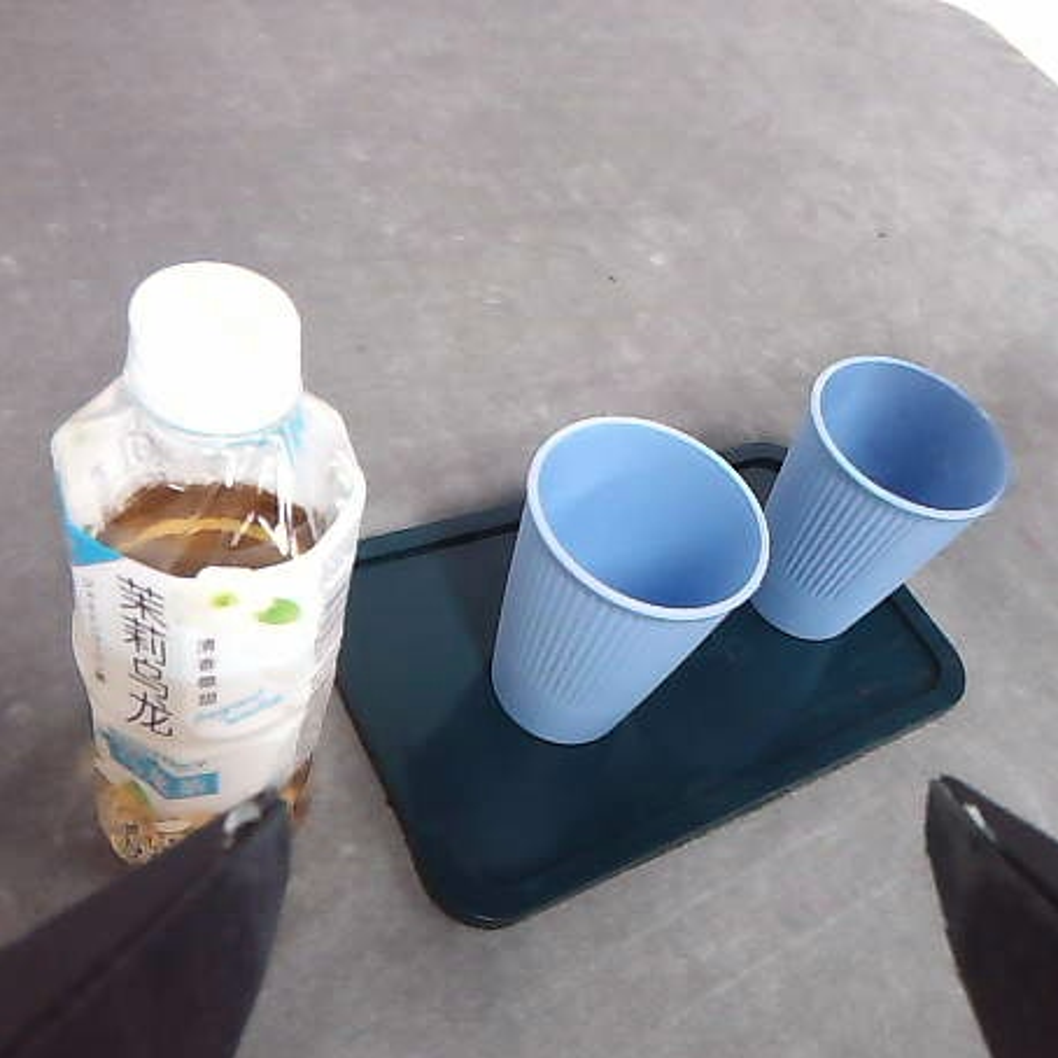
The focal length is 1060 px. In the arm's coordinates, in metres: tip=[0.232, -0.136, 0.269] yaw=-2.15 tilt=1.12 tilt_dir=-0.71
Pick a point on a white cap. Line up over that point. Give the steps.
White cap: pixel (213, 327)
Spot straight below the gripper: below the picture
Error right in the picture ≈ -0.073 m
Error up in the picture ≈ 0.111 m
Picture right, in the arm's axes = (cos(yaw), sin(yaw)) = (cos(-2.15), sin(-2.15)) = (-0.547, -0.837)
Picture up, in the arm's axes = (-sin(yaw), cos(yaw)) = (0.837, -0.547)
Move = error right × picture right + error up × picture up = -0.073 × (-0.547, -0.837) + 0.111 × (0.837, -0.547) = (0.133, 0.000) m
New position = tip + move = (0.232, -0.136) + (0.133, 0.000) = (0.365, -0.136) m
Distance to move = √(0.133² + 0.000²) = 0.133 m
Lined up before the move (within 0.02 m)? 0.133 ≥ 0.02, so no
